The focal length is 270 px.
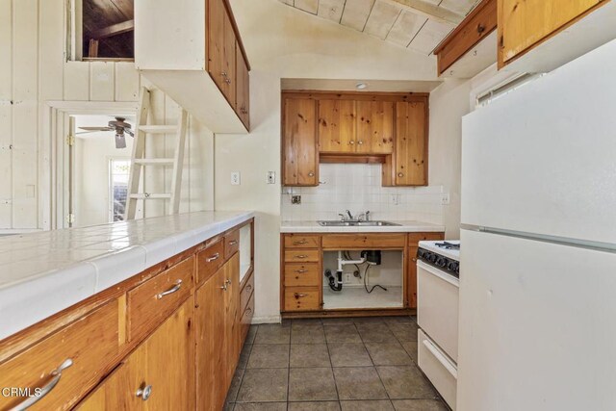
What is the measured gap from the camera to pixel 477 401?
997 millimetres

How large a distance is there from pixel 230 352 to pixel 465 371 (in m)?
1.13

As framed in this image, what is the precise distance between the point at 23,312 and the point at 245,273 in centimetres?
178

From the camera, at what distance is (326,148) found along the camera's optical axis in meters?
2.75

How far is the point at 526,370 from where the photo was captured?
0.78 m

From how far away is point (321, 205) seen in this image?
3021 mm

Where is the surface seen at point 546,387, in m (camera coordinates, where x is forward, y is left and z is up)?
(0.71, -0.63, -0.48)

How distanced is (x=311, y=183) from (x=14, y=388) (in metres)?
2.45

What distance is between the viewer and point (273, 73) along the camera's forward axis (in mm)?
2436

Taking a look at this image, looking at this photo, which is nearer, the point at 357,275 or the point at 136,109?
the point at 136,109

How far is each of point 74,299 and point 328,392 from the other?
1.55 meters

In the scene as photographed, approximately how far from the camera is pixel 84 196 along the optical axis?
5.23m

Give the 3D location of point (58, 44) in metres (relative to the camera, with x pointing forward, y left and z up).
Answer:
(2.30, 2.13, 1.37)

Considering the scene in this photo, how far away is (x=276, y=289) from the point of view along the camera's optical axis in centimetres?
243

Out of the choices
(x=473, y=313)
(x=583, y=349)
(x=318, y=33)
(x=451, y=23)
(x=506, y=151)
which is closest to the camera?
(x=583, y=349)

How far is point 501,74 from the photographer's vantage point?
6.13 ft

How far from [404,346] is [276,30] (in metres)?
2.86

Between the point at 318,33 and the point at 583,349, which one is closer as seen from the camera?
the point at 583,349

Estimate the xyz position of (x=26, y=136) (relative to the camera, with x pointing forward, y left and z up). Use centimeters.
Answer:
(230, 240, 59)

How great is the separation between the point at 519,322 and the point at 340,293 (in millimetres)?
2203

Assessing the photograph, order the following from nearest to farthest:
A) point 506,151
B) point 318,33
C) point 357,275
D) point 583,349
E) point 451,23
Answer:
point 583,349 < point 506,151 < point 451,23 < point 318,33 < point 357,275

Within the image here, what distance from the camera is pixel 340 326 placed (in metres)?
2.35

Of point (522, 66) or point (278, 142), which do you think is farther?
point (278, 142)
